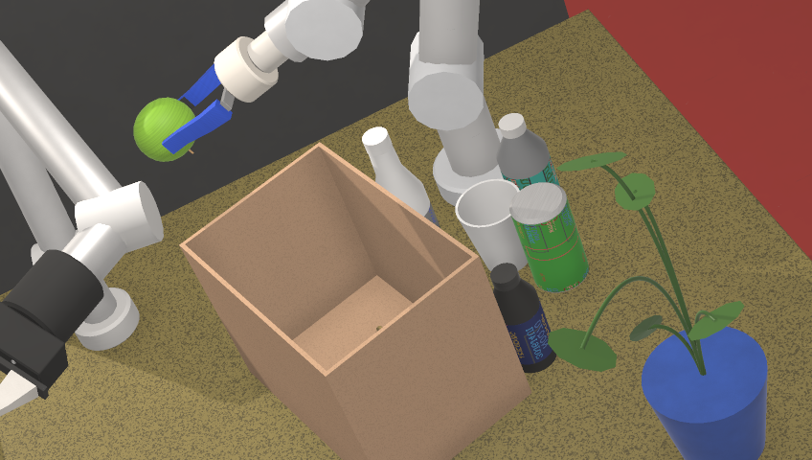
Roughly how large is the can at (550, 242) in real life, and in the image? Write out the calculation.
True span ≈ 13.3 cm
Endpoints: (531, 184), (567, 290)
Span in pixels = √((567 - 531)² + (290 - 184)²) = 112 px
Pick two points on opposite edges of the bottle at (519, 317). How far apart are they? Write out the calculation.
True span ≈ 4.3 cm
Endpoints: (506, 323), (542, 309)
Span in pixels = √((542 - 506)² + (323 - 309)²) = 39 px
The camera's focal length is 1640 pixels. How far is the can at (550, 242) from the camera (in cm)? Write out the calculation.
Depth = focal length · true span / span in pixels = 1640 · 13.3 / 112 = 194.8 cm
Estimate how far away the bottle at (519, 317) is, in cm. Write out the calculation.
Depth = focal length · true span / span in pixels = 1640 · 4.3 / 39 = 180.8 cm
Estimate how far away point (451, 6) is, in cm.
185.6
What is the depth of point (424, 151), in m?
2.155
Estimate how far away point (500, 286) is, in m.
1.750
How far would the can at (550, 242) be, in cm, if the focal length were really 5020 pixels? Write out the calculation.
Depth = focal length · true span / span in pixels = 5020 · 13.3 / 112 = 596.1 cm
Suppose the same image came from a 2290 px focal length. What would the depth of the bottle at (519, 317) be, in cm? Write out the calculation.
Depth = focal length · true span / span in pixels = 2290 · 4.3 / 39 = 252.5 cm
